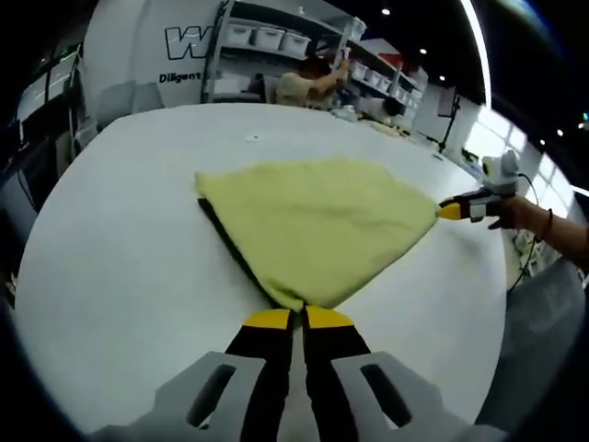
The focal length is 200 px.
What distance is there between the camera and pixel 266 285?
5.32 inches

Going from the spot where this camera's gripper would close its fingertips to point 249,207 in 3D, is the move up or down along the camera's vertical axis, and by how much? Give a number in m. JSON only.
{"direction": "up", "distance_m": 0.064}

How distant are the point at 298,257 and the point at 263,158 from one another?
21.9cm

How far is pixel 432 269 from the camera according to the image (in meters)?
0.195

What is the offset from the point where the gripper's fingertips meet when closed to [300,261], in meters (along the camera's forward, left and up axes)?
(0.032, -0.004, 0.018)

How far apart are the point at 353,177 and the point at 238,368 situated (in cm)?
32.2

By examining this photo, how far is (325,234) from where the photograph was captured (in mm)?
191

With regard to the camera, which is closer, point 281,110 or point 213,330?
point 213,330

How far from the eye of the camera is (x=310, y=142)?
45.5cm

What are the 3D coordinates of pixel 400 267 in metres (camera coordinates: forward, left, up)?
(0.188, -0.111, -0.050)

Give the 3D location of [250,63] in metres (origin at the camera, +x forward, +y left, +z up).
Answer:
(1.878, 0.631, 2.063)

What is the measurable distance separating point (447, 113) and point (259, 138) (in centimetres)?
212.9

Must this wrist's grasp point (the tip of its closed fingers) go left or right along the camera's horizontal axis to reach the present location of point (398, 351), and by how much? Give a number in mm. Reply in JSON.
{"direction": "right", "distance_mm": 81}

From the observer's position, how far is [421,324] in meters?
0.135

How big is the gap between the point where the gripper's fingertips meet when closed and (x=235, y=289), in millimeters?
46

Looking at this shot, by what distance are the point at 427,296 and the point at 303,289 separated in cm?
13.8

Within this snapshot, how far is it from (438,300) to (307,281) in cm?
15.1

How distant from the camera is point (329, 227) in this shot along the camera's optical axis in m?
0.199

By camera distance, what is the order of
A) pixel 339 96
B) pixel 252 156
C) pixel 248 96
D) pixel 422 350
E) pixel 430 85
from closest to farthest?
pixel 422 350 < pixel 252 156 < pixel 248 96 < pixel 339 96 < pixel 430 85

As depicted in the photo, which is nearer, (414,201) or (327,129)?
(414,201)

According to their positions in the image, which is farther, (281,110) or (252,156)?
(281,110)

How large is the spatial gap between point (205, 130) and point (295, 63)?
2783 mm

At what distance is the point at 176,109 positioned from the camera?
0.597 meters

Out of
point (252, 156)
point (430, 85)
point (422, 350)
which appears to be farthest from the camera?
point (430, 85)

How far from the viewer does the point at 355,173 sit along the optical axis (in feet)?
1.103

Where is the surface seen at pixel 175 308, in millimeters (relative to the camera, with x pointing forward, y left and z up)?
(108, 88, -62)

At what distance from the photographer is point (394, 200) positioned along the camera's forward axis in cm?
29.5
